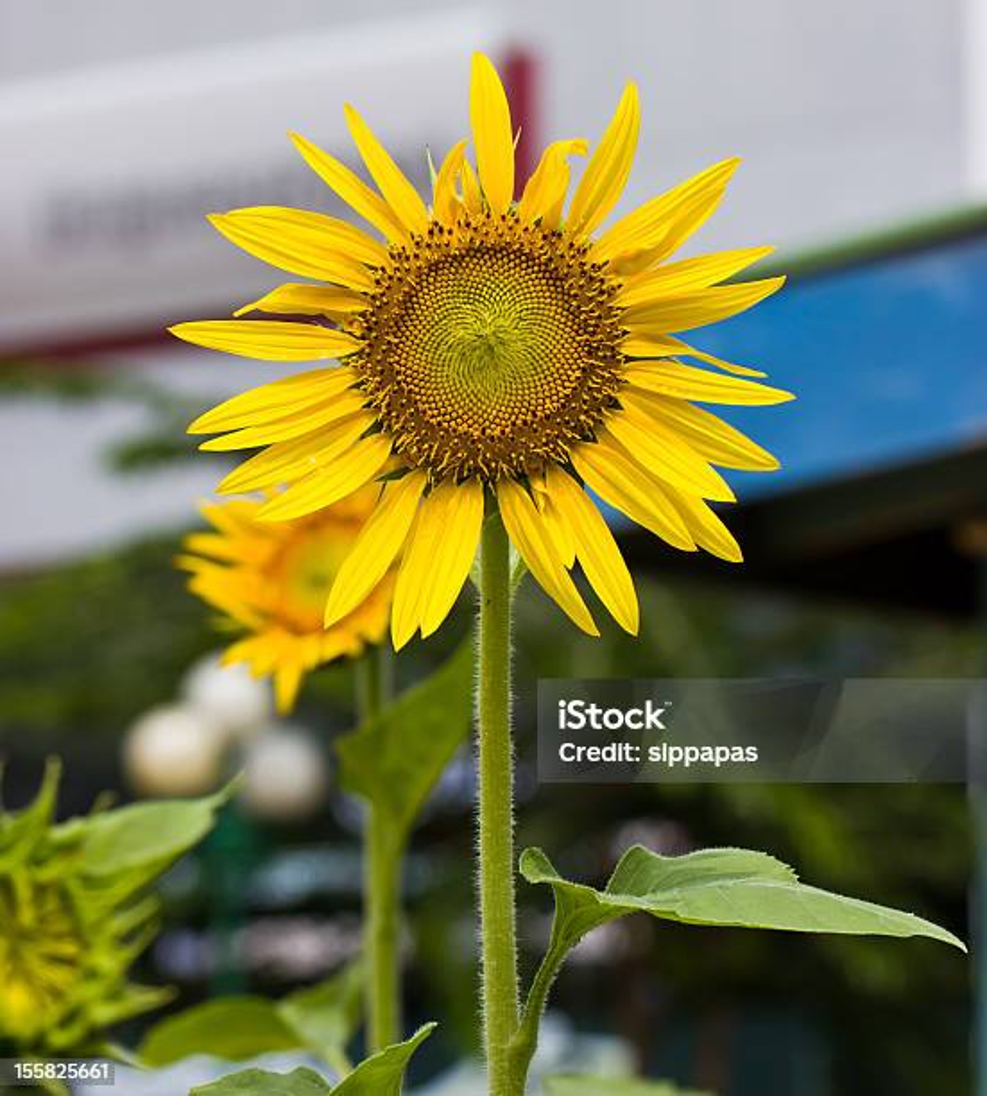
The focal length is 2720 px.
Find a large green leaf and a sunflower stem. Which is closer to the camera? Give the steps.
Large green leaf: pixel (699, 903), depth: about 93.8 cm
Sunflower stem: pixel (378, 883), depth: about 125.1 cm
Comparison: 93.8 < 125.1
Closer: large green leaf
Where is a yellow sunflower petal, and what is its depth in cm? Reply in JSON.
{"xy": [269, 339], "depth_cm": 99.5}
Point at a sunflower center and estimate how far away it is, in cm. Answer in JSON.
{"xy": [491, 346], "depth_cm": 98.8}
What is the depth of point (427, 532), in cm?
97.0
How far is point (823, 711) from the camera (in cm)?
107.0
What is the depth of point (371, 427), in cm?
98.9
